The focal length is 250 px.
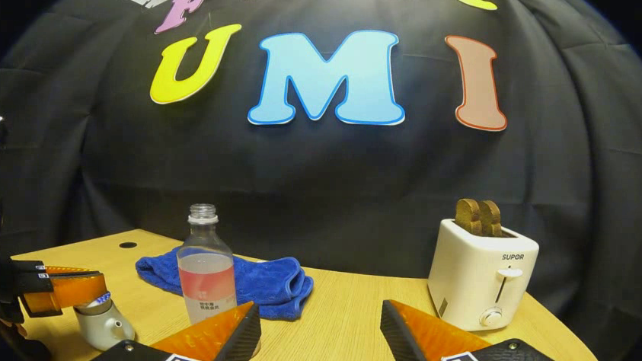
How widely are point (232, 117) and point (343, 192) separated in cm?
32.2

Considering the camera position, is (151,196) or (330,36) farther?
(151,196)

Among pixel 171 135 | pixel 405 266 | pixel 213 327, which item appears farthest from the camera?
pixel 171 135

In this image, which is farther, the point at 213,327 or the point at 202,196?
the point at 202,196

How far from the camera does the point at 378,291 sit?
395 mm

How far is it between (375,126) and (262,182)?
0.894 ft

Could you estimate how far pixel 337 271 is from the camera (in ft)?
1.629

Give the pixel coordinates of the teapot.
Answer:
(103,322)

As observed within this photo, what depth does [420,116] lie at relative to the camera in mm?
454

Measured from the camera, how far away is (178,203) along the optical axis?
582 mm

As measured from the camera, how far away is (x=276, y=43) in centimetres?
51.8

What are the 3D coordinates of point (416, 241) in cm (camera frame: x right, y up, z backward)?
(19.8, -13.8, -46.0)

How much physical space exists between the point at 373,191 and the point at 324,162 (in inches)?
4.64

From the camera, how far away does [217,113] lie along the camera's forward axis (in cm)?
54.1

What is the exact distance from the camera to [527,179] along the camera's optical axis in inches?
15.79

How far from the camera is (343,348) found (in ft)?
0.739

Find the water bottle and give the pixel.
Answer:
(205, 275)

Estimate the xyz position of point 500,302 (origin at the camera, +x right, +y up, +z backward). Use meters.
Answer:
(0.226, -0.164, -0.204)

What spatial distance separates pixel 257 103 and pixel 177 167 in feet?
0.955
